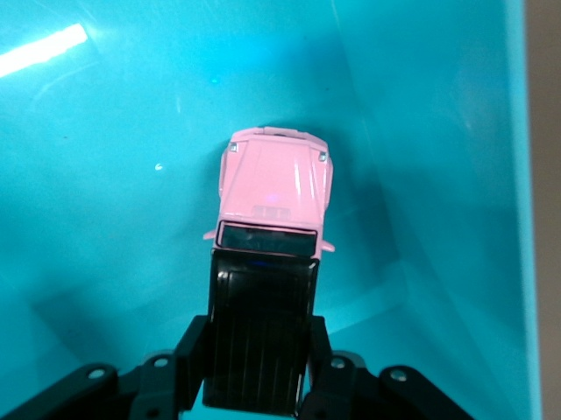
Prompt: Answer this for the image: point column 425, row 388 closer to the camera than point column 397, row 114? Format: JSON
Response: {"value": true}

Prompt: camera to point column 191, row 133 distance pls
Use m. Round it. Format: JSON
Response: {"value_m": 0.17}

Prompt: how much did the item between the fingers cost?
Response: Can't tell from the photo.

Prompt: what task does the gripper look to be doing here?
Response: It looks like it's picking up or placing a toy vehicle in a blue bin.

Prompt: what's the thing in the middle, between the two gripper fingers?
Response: It's a toy jeep-style car with a pink hood and a black roof.

